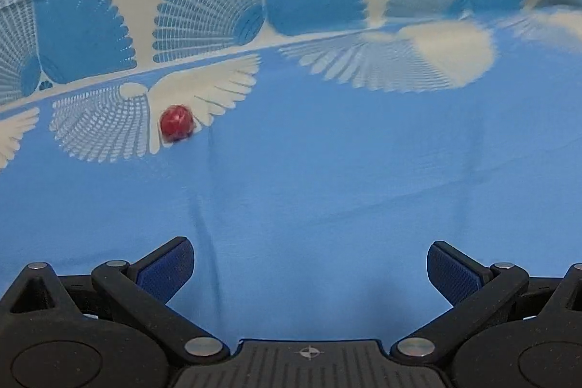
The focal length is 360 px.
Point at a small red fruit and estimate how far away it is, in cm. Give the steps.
Pixel: (176, 122)
Edges: (171, 105), (181, 140)
Apparent size = sqrt((181 - 171)**2 + (140 - 105)**2) = 36 px
Real size ~ 3.2 cm
Distance from the camera = focal length * real size / apparent size = 360 * 3.2 / 36 = 32.0 cm
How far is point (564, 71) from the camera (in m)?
0.348
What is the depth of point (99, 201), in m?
0.260
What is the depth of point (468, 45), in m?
0.399
